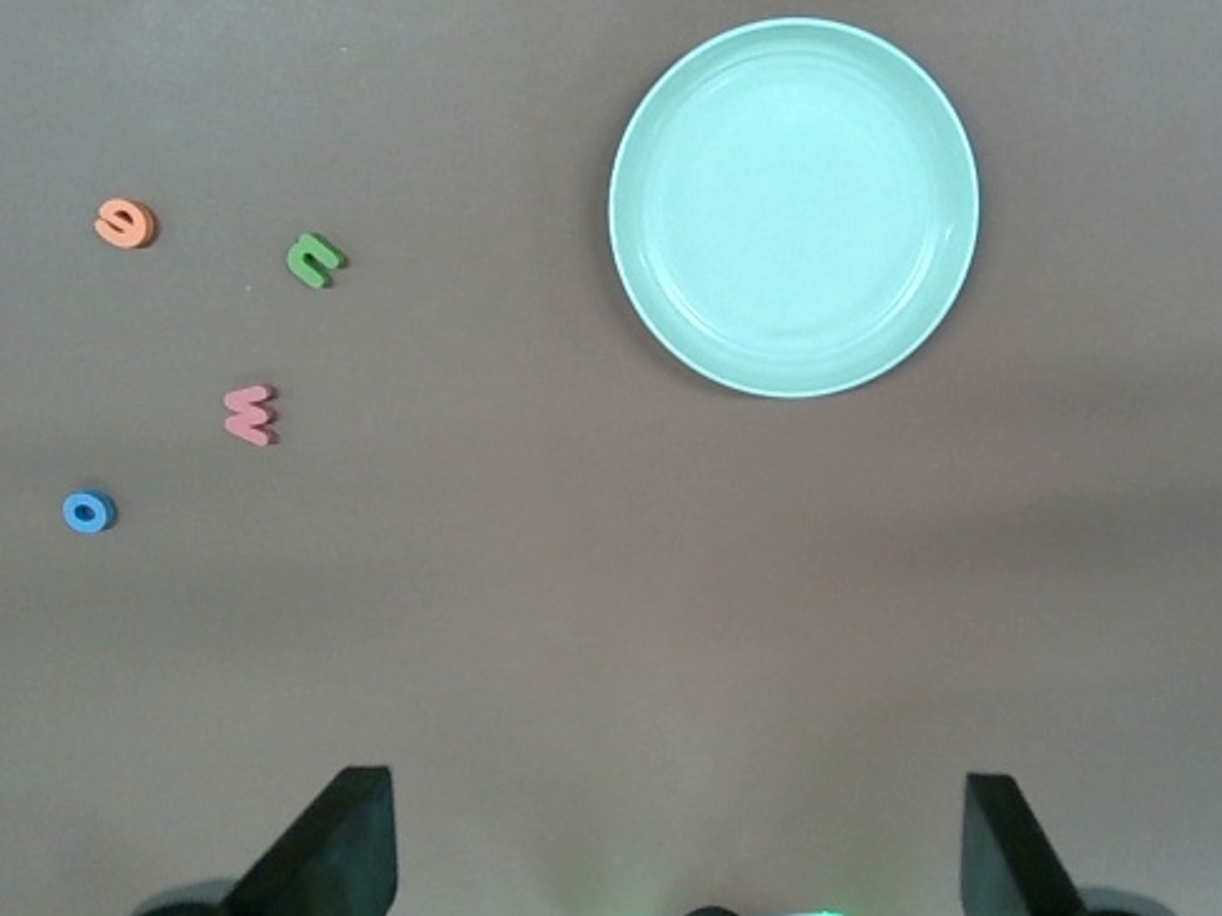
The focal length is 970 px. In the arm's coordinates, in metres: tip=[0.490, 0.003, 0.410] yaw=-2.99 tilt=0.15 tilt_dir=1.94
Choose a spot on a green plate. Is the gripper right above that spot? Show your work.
Green plate: pixel (794, 207)
Where the gripper would land: (700, 369)
Gap right in the image: about 0.054 m
Gap up in the image: about 0.086 m
Image right, in the arm's axes = (cos(yaw), sin(yaw)) = (cos(-2.99), sin(-2.99)) = (-0.989, -0.151)
Image up, in the arm's axes = (-sin(yaw), cos(yaw)) = (0.151, -0.989)
Move = gap right * image right + gap up * image up = 0.054 * (-0.989, -0.151) + 0.086 * (0.151, -0.989) = (-0.040, -0.093) m
New position = tip + move = (0.490, 0.003) + (-0.040, -0.093) = (0.450, -0.090) m
Length of the move = sqrt((-0.040)^2 + (-0.093)^2) = 0.101 m
Lined up (within 0.02 m)? 0.101 >= 0.02, so no
